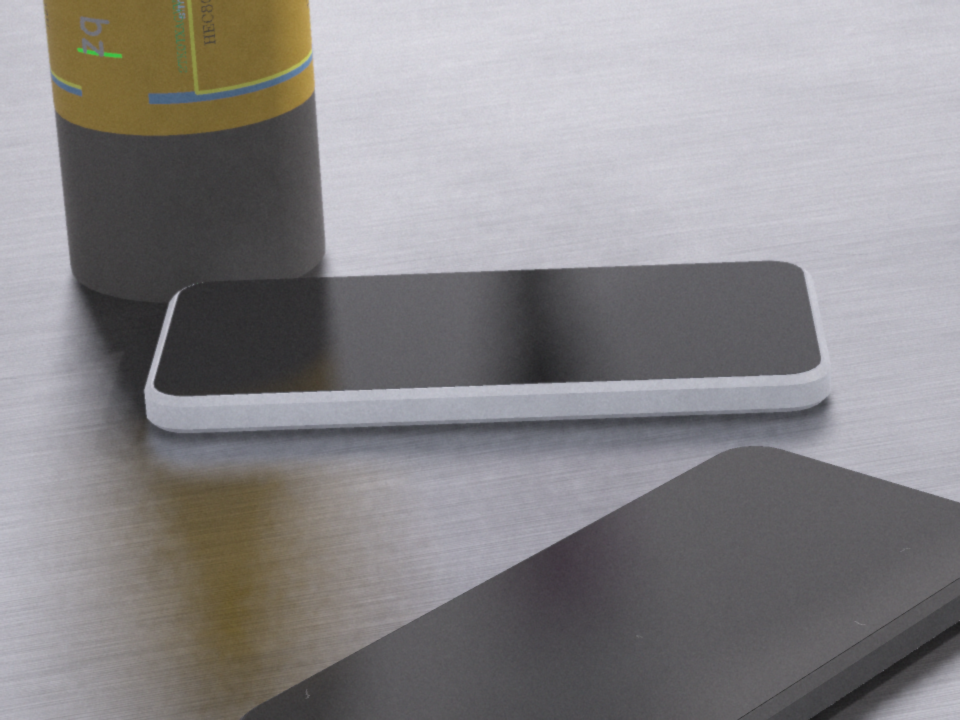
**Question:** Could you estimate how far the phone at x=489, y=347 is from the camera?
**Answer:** Approx. 68.7 cm.

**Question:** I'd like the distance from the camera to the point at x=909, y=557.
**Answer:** Approx. 58.6 cm.

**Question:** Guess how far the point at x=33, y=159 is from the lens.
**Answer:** Approx. 84.0 cm.

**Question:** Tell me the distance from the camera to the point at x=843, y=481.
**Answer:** Approx. 61.7 cm.

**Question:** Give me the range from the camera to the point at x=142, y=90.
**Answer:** Approx. 72.3 cm.

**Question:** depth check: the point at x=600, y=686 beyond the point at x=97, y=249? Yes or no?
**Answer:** No.

